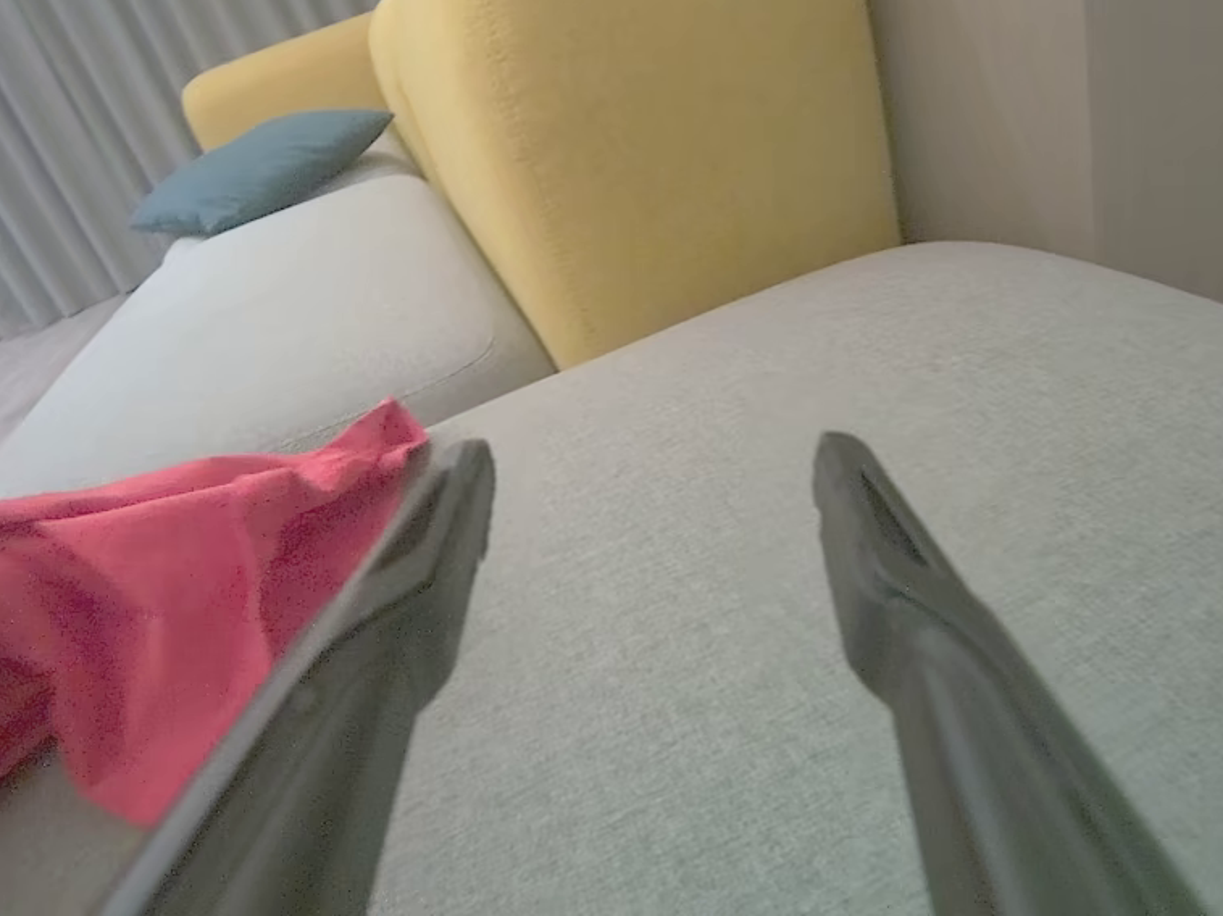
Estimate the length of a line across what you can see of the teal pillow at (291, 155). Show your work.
Real size ~ 51.8 cm
Endpoints: (153, 231), (374, 111)
Apparent size = sqrt((374 - 153)**2 + (231 - 111)**2) = 251 px
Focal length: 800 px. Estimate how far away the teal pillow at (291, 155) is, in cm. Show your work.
Depth = focal length * real size / apparent size = 800 * 51.8 / 251 = 165.1 cm
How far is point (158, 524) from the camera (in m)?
0.26
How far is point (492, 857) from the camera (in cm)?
21.8
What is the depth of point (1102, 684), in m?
0.21
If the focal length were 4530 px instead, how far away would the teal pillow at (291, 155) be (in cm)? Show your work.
Depth = focal length * real size / apparent size = 4530 * 51.8 / 251 = 934.9 cm
